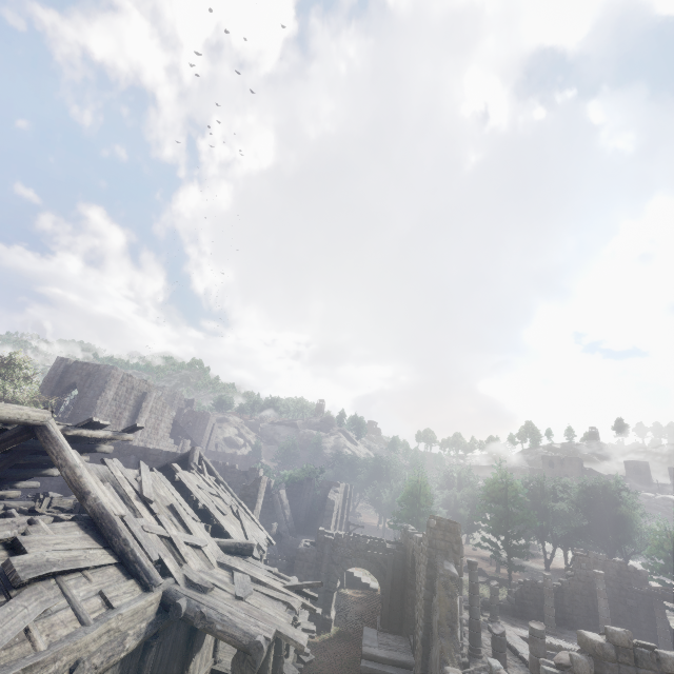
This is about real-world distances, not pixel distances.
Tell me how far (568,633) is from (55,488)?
37414mm

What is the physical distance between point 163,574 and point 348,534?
12.1 meters

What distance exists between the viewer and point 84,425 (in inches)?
426

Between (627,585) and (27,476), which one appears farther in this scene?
(627,585)

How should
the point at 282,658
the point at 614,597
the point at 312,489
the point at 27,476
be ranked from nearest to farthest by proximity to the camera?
the point at 282,658 < the point at 27,476 < the point at 614,597 < the point at 312,489

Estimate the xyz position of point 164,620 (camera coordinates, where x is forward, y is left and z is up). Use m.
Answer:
(7.35, 3.76, -6.19)

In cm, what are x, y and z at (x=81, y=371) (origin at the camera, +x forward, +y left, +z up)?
(2944, 2231, -299)

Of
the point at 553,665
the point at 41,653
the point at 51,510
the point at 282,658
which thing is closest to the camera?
the point at 41,653

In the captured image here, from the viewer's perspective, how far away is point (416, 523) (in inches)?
1252

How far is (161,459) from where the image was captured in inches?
999

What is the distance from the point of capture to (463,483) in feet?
192

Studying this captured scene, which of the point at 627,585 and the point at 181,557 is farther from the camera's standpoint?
the point at 627,585

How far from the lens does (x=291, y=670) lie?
11.1m

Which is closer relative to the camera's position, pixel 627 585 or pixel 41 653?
pixel 41 653

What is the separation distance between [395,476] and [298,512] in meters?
33.2

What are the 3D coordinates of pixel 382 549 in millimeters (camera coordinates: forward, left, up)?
(21172, -2878, -13332)

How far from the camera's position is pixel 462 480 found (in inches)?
2320

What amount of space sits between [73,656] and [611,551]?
55.8 metres

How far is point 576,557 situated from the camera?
84.3 ft

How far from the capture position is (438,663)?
11.2 metres

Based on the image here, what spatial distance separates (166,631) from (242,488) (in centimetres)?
1655

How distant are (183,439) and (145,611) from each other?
37.0m

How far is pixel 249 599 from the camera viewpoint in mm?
8398
